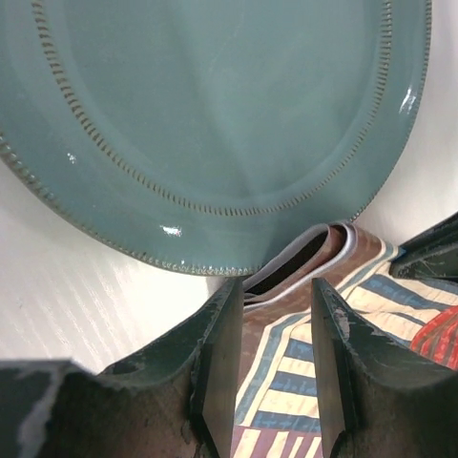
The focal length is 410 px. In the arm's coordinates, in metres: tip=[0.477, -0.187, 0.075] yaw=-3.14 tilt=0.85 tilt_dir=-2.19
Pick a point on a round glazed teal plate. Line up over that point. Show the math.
Round glazed teal plate: pixel (203, 114)
Spot straight below the gripper: (222, 254)
Offset right in the image ≈ -0.002 m
Offset up in the image ≈ 0.061 m
Image right, in the arm's axes = (cos(yaw), sin(yaw)) = (cos(-3.14), sin(-3.14)) = (-1.000, -0.002)
Image up, in the arm's axes = (-sin(yaw), cos(yaw)) = (0.002, -1.000)
Move = offset right * image right + offset up * image up = -0.002 * (-1.000, -0.002) + 0.061 * (0.002, -1.000) = (0.002, -0.061) m
New position = tip + move = (0.477, -0.187) + (0.002, -0.061) = (0.479, -0.248) m
Length of the move = sqrt(0.002^2 + (-0.061)^2) = 0.061 m
Lined up already (within 0.02 m)? 0.061 >= 0.02, so no
